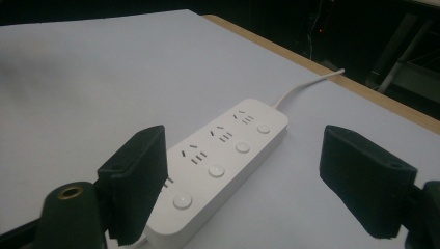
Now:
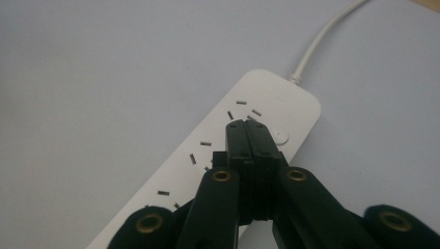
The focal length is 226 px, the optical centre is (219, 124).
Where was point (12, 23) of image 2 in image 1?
[84, 59]
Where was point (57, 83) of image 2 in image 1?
[113, 94]
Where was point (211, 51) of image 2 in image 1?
[219, 92]
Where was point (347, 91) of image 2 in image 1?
[305, 124]
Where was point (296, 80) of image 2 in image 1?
[274, 109]
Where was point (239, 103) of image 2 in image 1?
[240, 112]
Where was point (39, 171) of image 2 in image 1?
[97, 139]
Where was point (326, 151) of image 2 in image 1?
[292, 152]
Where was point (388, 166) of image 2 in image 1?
hidden
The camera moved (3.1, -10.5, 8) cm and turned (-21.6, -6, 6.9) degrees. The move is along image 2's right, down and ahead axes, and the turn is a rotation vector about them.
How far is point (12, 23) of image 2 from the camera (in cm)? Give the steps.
Same point in image 1: (84, 59)
Lens distortion: small
Corrected for the turn = (84, 59) rotated by (21.6, 6, -6.9) degrees = (80, -22)
Shift in x = 80 - 12 = 68 px
Pixels from centre = 80 - 219 = -139 px
Depth = (focal length * move right - pixels from centre * move ahead) / shift = (226 * 3.1 - (-139) * 8) / 68 = (700.6 - (-1112)) / 68 = 1812.6 / 68 = 26.7 cm
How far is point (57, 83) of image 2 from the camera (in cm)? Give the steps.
Same point in image 1: (113, 94)
Lens distortion: small
Corrected for the turn = (113, 94) rotated by (21.6, 6, -6.9) degrees = (122, 15)
Shift in y = 15 - 83 = -68 px
Pixels from centre = 15 - 124 = -109 px
Depth = (focal length * move down - pixels from centre * move ahead) / shift = (226 * (-10.5) - (-109) * 8) / (-68) = (-2373 - (-872)) / (-68) = -1501 / (-68) = 22.1 cm
